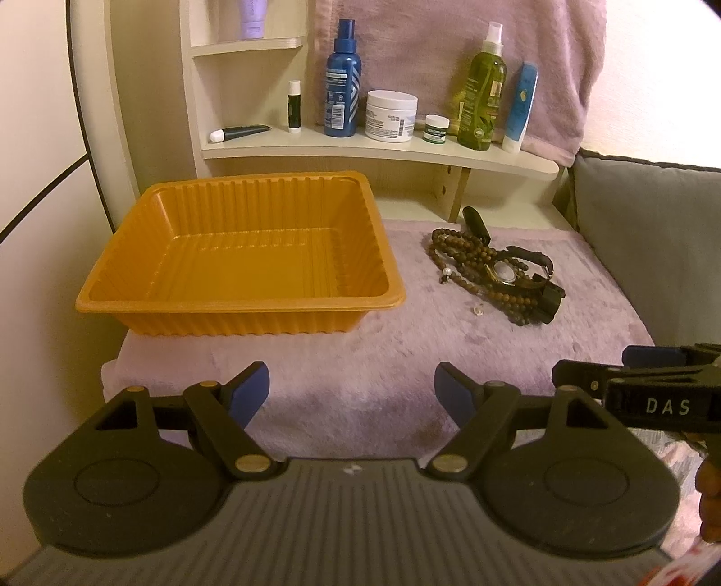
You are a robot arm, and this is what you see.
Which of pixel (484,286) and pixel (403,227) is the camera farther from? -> It's pixel (403,227).
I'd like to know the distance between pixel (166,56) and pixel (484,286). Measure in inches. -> Roughly 20.3 inches in a straight line.
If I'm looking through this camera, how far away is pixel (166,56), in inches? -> Looks like 13.2 inches.
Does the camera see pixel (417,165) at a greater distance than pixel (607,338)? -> Yes.
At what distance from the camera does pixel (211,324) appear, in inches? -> Close to 10.3 inches.
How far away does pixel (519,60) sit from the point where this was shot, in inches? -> The camera is 13.7 inches from pixel (519,60).
